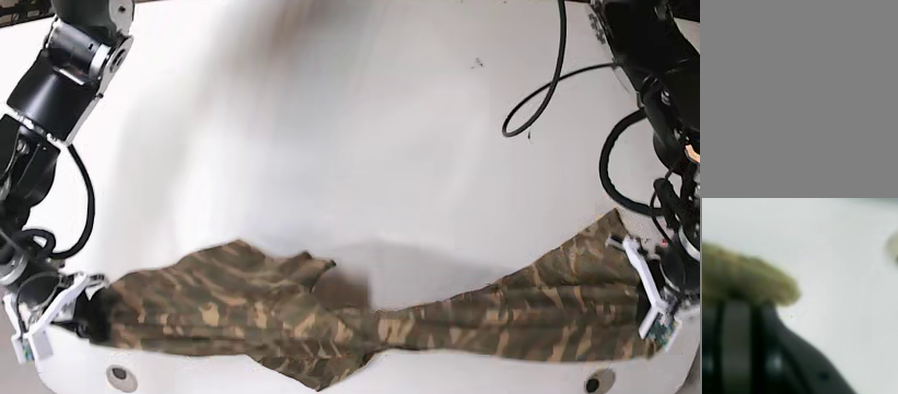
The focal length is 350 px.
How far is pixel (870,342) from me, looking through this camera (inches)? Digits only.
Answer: 15.9
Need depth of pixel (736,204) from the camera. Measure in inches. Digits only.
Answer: 18.4
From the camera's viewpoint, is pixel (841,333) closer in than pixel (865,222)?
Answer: yes
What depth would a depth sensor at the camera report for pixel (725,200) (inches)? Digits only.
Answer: 18.4
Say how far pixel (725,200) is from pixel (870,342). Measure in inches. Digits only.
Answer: 10.2
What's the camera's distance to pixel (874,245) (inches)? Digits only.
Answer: 18.5
